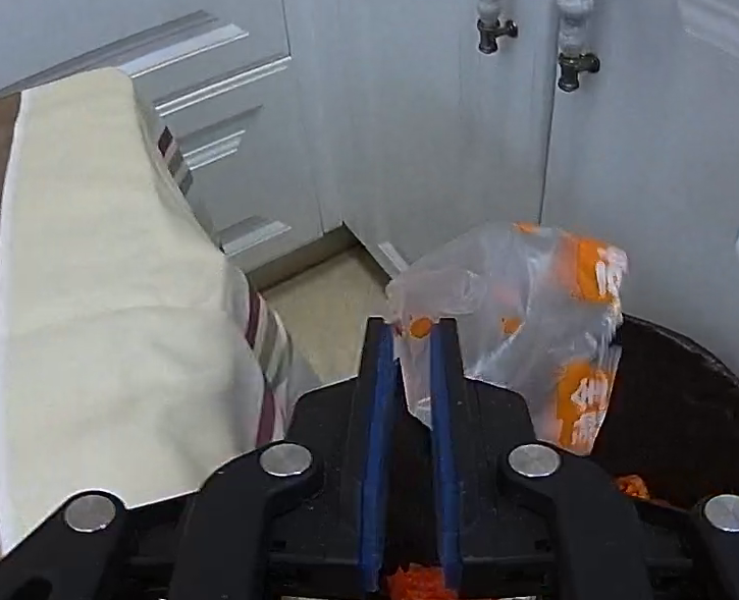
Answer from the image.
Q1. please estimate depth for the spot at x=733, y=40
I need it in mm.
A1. ~265 millimetres

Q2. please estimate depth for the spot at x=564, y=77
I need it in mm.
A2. ~361 millimetres

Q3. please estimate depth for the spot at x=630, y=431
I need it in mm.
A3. ~421 millimetres

